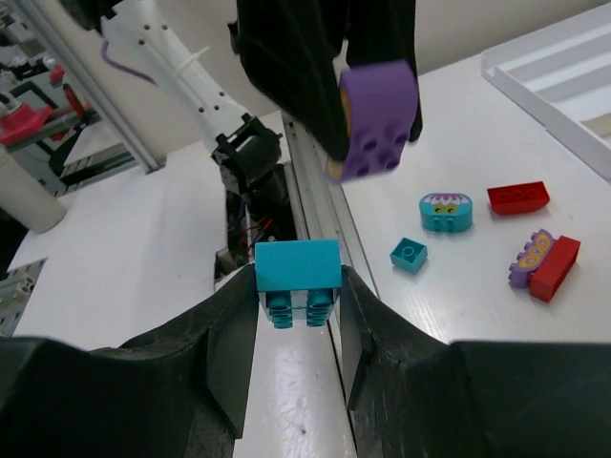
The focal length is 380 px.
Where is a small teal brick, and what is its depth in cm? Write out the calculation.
Location: (410, 253)
Opposite edges: (395, 248), (423, 262)
Span in the image = sqrt((423 - 395)^2 + (262 - 248)^2) = 31 px
Physical span ≈ 3.6 cm
Distance from the camera = focal length * physical span / span in the image = 380 * 3.6 / 31 = 44.1 cm
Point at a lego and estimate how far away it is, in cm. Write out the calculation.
Location: (446, 212)
Opposite edges: (420, 212), (472, 212)
Span in the image = 472 - 420 = 52 px
Physical span ≈ 5.9 cm
Distance from the camera = focal length * physical span / span in the image = 380 * 5.9 / 52 = 43.1 cm
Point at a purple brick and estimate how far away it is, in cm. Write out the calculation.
Location: (380, 91)
Opposite edges: (366, 175), (383, 63)
Span in the image = sqrt((383 - 366)^2 + (175 - 63)^2) = 113 px
Physical span ≈ 5.0 cm
Distance from the camera = focal length * physical span / span in the image = 380 * 5.0 / 113 = 16.8 cm
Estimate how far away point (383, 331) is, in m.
0.083
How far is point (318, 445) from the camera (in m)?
0.349
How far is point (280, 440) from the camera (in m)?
0.363
